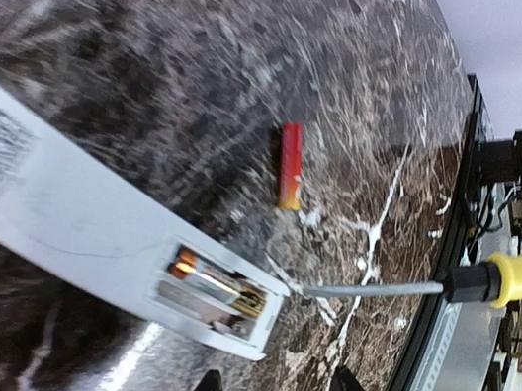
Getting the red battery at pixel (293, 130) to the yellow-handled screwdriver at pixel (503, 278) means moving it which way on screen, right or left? right
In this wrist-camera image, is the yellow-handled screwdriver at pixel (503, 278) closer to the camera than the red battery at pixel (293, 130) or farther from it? closer
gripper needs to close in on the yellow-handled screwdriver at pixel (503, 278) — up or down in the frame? up
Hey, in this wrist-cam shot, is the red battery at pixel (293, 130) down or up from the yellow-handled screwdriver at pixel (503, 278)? up
